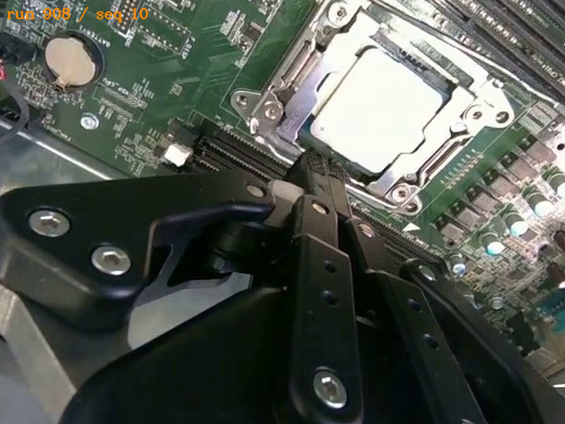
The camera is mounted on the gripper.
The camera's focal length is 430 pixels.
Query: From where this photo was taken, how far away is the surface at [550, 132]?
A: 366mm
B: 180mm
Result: B
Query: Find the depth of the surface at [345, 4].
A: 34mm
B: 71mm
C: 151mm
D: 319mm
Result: C
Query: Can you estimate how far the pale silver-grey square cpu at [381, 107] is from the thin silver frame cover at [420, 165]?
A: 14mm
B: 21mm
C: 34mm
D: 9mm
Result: C
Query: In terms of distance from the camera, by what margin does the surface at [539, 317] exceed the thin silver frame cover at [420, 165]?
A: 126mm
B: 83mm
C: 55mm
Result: C
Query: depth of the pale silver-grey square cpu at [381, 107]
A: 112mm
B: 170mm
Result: B
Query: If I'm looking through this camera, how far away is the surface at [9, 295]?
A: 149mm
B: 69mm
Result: B
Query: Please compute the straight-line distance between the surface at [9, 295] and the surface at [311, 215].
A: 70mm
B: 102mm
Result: A
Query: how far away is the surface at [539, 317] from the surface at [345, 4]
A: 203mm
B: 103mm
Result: A
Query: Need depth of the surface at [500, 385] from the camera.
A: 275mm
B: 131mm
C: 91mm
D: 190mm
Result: C
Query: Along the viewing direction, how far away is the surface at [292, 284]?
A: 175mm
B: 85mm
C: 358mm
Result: B
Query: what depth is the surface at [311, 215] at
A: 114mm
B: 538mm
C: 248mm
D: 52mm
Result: A
